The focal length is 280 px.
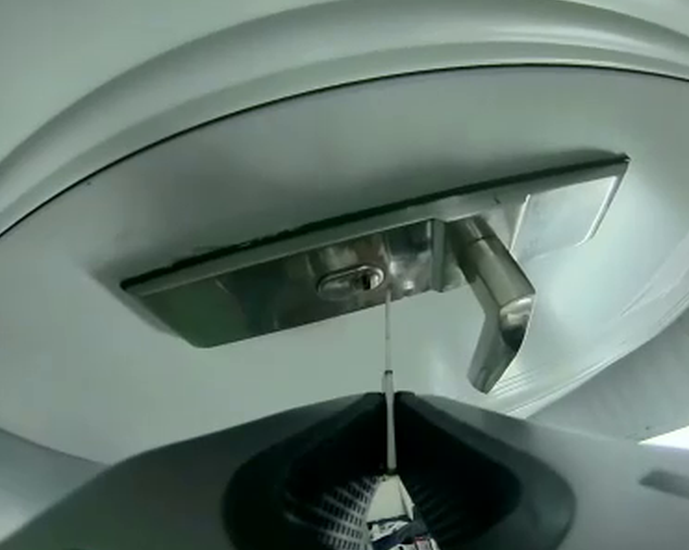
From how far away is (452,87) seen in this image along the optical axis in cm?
9.2

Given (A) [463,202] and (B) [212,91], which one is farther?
(A) [463,202]

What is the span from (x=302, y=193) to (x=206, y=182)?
0.137ft

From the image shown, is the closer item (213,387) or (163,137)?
(163,137)

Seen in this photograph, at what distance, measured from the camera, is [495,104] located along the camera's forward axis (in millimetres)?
98

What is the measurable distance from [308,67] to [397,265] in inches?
4.19

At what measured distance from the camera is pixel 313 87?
8.8 cm

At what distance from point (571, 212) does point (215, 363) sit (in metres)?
0.293

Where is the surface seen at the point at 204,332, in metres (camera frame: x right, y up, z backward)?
(-0.091, -0.037, -0.174)

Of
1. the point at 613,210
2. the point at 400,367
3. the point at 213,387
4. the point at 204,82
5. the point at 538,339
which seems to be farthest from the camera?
the point at 538,339

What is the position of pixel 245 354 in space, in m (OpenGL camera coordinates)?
(-0.082, -0.065, -0.224)

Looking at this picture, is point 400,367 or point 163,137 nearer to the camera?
point 163,137

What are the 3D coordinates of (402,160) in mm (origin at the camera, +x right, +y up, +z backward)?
(25, 52, -116)

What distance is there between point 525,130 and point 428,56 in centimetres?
6.5

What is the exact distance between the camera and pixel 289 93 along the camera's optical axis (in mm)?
88

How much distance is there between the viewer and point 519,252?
6.38 inches

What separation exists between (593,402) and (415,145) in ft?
9.987

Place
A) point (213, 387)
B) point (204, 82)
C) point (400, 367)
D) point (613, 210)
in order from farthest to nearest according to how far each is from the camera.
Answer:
1. point (400, 367)
2. point (213, 387)
3. point (613, 210)
4. point (204, 82)

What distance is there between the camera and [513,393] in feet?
2.378

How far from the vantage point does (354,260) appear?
0.478 ft

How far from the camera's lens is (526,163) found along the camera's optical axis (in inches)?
4.86

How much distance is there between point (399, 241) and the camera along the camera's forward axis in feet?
0.459

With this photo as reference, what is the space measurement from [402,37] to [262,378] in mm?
282
